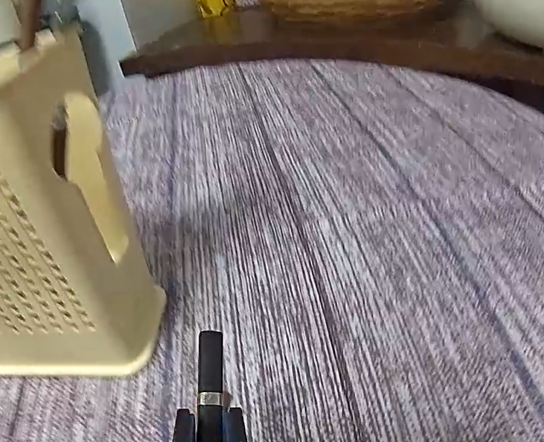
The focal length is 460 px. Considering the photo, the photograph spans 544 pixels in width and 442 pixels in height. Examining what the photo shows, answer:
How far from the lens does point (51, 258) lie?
164 millimetres

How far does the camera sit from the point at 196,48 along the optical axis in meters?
0.72

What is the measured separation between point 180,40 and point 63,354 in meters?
0.71

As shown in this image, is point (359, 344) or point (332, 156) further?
point (332, 156)

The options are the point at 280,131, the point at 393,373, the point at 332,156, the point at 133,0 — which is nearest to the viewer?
the point at 393,373

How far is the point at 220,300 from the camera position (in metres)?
0.24

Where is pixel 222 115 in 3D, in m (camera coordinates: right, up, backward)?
(-0.046, 0.105, -0.446)

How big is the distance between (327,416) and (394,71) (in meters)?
0.43

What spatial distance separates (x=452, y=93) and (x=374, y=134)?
131 millimetres

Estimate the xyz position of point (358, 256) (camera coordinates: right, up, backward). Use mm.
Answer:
(49, -19, -257)

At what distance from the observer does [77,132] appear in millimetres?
166

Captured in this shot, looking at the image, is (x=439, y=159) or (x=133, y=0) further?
(x=133, y=0)

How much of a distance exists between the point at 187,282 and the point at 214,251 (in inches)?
1.12

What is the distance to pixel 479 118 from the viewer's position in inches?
15.28

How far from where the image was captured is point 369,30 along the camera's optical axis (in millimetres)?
647

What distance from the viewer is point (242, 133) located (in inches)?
15.76

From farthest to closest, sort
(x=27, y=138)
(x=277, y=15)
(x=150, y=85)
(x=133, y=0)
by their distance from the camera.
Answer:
(x=133, y=0)
(x=277, y=15)
(x=150, y=85)
(x=27, y=138)

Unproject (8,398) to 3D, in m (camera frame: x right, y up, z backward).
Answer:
(-0.141, -0.092, -0.203)

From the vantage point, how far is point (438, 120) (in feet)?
1.27

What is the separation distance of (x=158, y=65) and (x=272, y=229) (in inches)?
23.08

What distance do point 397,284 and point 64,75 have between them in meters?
0.19

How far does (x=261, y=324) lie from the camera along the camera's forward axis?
22.6cm

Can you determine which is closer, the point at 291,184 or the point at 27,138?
the point at 27,138
